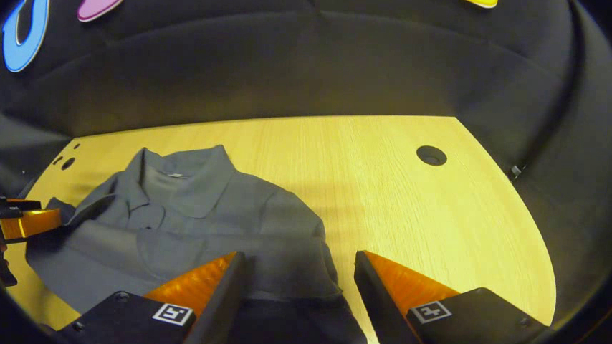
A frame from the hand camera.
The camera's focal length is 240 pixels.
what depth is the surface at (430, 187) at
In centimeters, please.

~30.2 cm

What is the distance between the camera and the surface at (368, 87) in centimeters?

~38.1 cm

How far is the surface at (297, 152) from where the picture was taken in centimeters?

~36.9 cm

